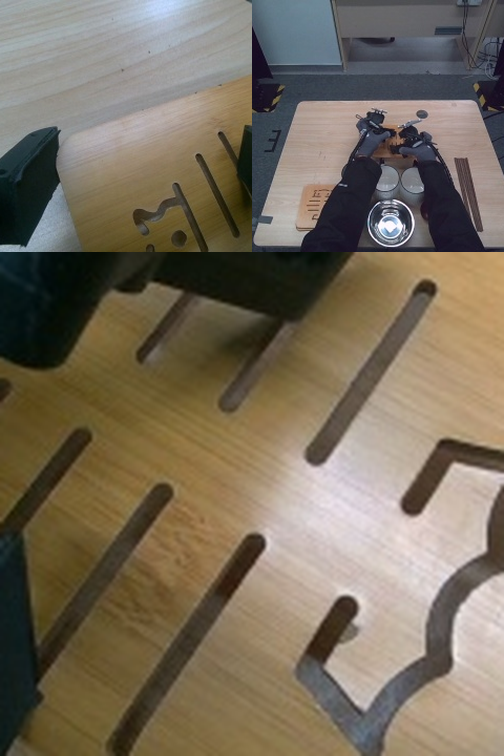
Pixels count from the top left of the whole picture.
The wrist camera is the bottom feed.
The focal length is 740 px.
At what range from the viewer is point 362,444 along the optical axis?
0.095 metres

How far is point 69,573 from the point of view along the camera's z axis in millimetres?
94

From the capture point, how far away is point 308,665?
3.41 inches

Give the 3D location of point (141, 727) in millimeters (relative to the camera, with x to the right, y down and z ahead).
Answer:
(-13, 26, 87)

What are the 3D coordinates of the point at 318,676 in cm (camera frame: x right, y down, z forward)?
(0.8, 2.0, 8.6)

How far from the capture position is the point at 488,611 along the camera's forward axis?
0.283 ft

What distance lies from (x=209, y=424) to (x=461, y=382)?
1.32 inches

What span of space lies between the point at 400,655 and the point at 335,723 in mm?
11

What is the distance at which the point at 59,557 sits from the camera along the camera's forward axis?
0.312 ft

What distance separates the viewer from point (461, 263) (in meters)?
0.101

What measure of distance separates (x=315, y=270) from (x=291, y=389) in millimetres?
15

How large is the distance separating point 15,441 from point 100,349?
1.7cm

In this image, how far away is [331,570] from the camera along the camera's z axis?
0.296 feet

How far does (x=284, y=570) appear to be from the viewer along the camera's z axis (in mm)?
91

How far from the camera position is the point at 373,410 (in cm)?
9.6

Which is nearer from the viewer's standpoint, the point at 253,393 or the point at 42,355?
the point at 42,355

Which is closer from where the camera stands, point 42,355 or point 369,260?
point 42,355

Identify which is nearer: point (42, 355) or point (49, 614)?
point (42, 355)

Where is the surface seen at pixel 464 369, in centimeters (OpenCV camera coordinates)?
(2.8, -1.8, 9.6)
